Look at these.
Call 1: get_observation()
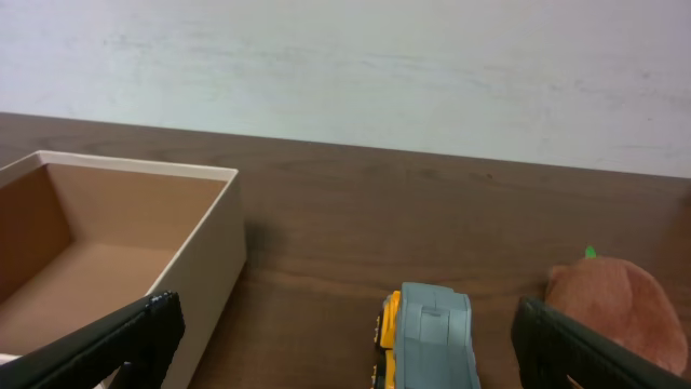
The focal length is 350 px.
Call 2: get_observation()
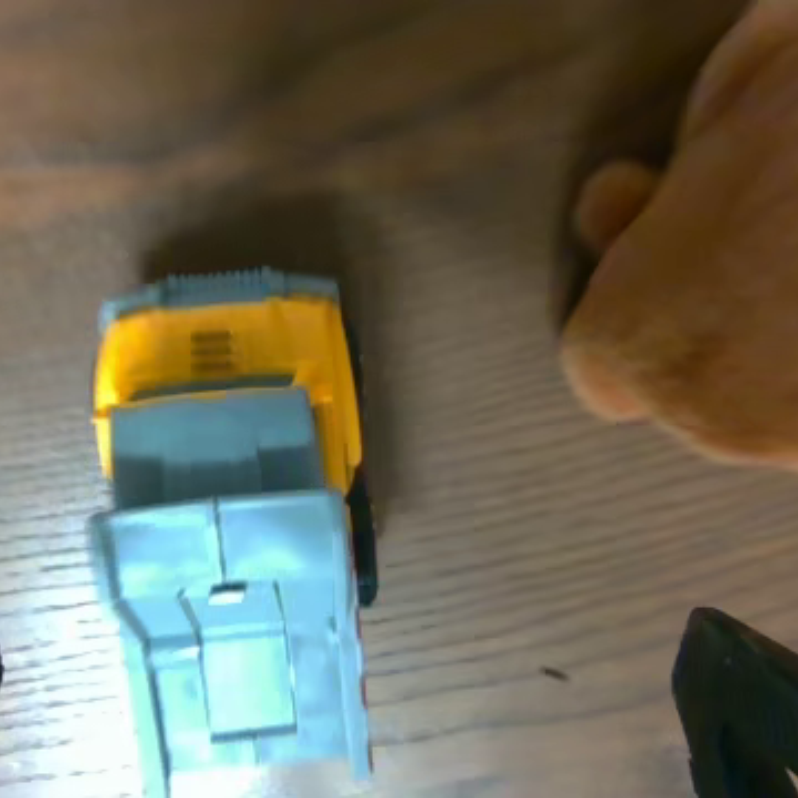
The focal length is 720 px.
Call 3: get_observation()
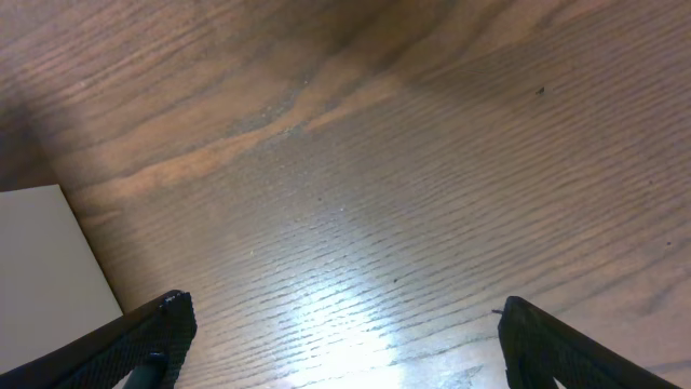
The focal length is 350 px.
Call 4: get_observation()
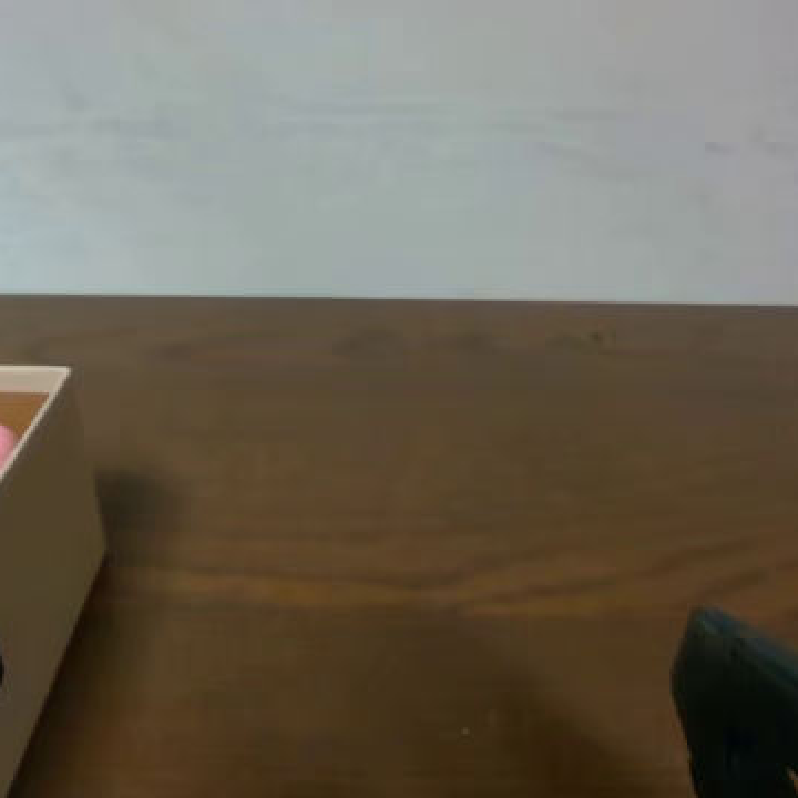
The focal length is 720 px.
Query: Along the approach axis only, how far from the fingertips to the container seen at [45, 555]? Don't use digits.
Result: Six inches
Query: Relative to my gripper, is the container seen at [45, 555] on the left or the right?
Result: Left
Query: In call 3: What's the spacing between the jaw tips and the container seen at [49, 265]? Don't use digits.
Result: Eight inches
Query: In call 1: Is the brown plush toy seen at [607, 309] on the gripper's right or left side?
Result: Right
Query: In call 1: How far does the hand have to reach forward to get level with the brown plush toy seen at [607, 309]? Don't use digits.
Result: Four inches
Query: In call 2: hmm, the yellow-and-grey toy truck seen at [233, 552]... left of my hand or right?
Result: Left
